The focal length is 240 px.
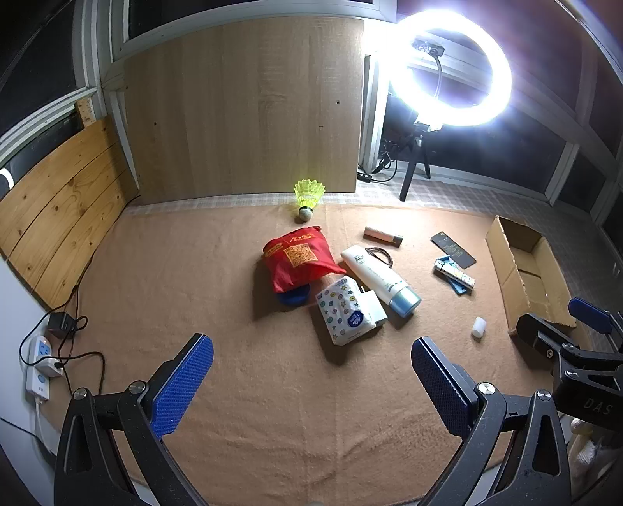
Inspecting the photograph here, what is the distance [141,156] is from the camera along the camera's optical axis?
1.846 feet

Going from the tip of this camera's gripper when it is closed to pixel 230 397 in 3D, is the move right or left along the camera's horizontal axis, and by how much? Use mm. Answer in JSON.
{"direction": "left", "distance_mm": 102}

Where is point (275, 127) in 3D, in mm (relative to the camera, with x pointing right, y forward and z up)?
(-86, 515, 334)

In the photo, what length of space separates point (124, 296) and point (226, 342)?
0.796 ft

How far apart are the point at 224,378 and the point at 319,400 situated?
12.6 cm

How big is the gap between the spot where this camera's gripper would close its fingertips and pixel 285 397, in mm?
188

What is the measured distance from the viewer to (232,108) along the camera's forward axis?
1.561ft

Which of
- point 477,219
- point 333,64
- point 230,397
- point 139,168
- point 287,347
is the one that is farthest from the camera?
point 139,168

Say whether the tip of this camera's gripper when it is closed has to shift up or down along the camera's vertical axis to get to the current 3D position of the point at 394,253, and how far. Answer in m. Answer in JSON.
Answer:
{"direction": "up", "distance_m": 0.055}

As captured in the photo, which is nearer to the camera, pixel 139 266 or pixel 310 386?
pixel 310 386

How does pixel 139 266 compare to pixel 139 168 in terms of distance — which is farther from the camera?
pixel 139 168

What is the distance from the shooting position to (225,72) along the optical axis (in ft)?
1.346

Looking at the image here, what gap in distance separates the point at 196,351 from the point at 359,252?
0.341 m

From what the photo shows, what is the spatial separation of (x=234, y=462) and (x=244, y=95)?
0.684 m

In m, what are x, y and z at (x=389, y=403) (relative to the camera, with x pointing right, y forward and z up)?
(0.098, 0.252, -0.174)

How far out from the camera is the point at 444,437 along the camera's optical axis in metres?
0.212

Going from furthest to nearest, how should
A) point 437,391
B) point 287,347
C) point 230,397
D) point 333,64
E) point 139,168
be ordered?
point 139,168
point 333,64
point 287,347
point 230,397
point 437,391

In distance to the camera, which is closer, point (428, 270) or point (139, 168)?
point (428, 270)

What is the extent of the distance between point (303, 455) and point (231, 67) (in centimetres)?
73.4

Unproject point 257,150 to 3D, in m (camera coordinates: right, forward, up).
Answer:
(-0.136, 0.551, 0.290)

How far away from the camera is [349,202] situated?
531 millimetres

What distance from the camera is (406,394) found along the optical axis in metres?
0.259

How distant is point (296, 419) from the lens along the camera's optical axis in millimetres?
245

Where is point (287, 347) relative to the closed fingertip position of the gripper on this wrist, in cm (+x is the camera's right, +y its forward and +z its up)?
(-3.1, 17.9, -7.7)

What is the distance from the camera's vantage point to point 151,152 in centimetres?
55.6

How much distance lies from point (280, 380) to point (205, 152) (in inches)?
23.11

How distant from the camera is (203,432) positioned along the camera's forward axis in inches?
8.85
